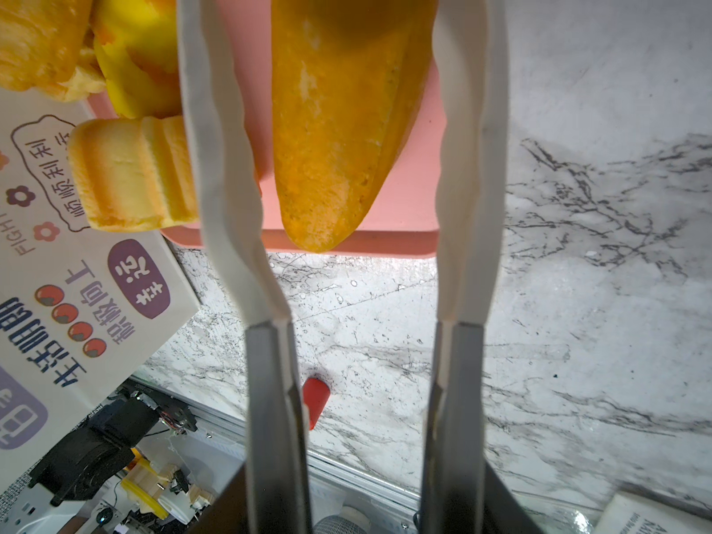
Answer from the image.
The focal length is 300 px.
1. Please compute the straight-line distance between the long smooth loaf located at <345, 116> and the point at <677, 391>.
I'd say 0.232 m.
2. What's the spatial distance between the point at <612, 333> and the point at <328, 335>?
About 0.201 m apart.
3. distance from camera to the point at <709, 186>?
Around 0.117 m.
4. Between the point at <320, 285> and the point at <324, 438>, how far is it?
0.234 m
5. Give me the range from the camera to the long smooth loaf located at <345, 116>.
About 0.109 m from the camera.
6. Need depth of the point at <334, 200> from the camera.
Roughly 0.132 m from the viewpoint.
7. need distance the point at <709, 186> to the point at <334, 200>
Around 0.158 m.
